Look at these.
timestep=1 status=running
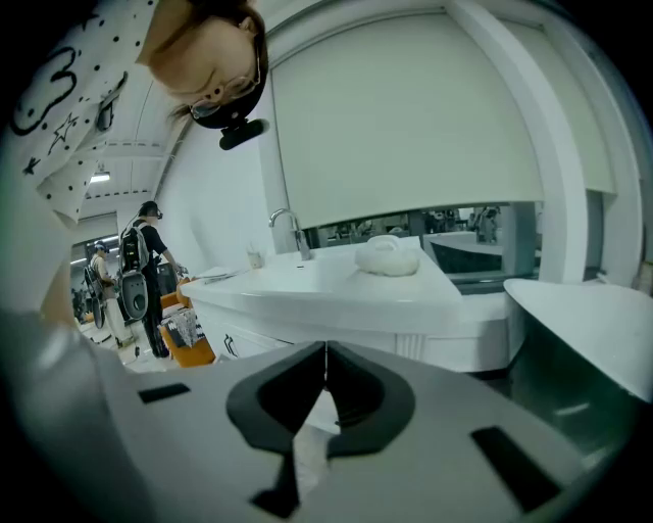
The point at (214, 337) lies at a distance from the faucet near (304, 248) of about 61.5 centimetres.
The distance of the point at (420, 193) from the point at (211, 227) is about 161.3 centimetres.
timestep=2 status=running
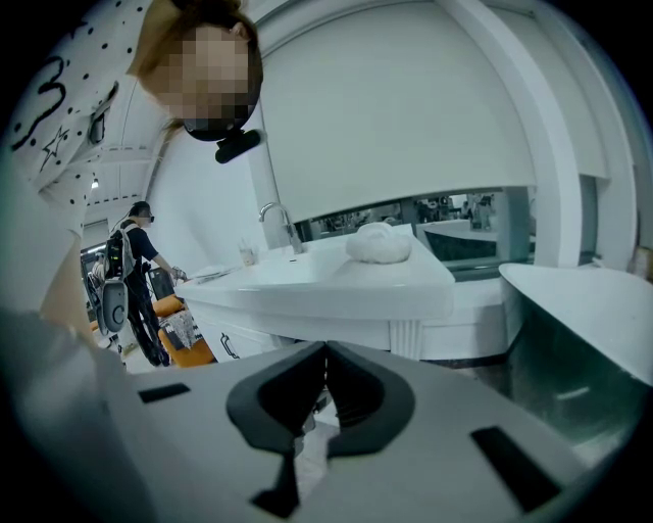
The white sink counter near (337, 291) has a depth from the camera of 19.7 centimetres.
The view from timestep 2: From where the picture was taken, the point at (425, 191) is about 63.2 centimetres away.
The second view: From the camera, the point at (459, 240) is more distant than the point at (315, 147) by 30.6 centimetres.
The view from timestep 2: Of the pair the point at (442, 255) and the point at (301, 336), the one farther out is the point at (442, 255).
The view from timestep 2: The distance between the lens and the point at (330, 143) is 72.5 centimetres.
